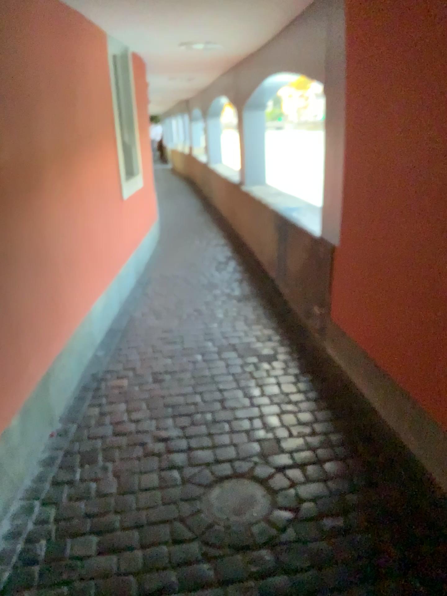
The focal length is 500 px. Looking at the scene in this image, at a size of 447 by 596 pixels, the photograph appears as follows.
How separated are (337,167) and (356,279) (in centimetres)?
60

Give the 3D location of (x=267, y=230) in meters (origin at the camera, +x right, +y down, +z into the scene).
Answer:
(0.40, -0.54, 4.46)

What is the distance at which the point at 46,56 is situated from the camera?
8.18ft

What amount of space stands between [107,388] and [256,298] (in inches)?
60.3

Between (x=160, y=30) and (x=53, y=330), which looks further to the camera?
(x=160, y=30)

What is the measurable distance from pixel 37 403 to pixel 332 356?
62.4 inches

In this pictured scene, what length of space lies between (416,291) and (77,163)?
193 cm

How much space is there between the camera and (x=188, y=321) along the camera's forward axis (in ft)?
11.4

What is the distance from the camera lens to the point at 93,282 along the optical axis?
313 cm

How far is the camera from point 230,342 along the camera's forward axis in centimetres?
316

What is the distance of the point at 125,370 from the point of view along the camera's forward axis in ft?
9.44

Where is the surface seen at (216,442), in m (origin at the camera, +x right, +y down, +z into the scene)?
(-0.03, 0.66, 2.20)

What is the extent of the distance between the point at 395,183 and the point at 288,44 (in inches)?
86.8

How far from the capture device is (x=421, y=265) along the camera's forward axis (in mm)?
1939

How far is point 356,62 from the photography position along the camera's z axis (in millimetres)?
2369

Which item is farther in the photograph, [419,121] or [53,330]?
[53,330]

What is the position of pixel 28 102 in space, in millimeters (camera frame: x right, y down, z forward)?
(-843, -818, 2166)

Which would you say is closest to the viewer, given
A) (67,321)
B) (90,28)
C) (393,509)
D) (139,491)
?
(393,509)

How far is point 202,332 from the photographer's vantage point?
3.30 metres

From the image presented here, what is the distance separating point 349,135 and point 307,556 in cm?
191

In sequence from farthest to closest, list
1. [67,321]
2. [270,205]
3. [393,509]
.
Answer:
[270,205] > [67,321] > [393,509]

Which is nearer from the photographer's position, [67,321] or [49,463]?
[49,463]

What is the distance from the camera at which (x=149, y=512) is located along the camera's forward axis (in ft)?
5.95
